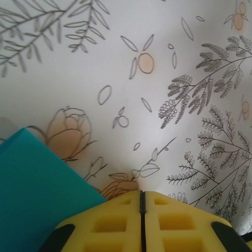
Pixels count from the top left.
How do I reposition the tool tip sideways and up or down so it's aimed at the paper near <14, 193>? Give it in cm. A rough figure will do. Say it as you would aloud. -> Four centimetres to the left, then three centimetres up.
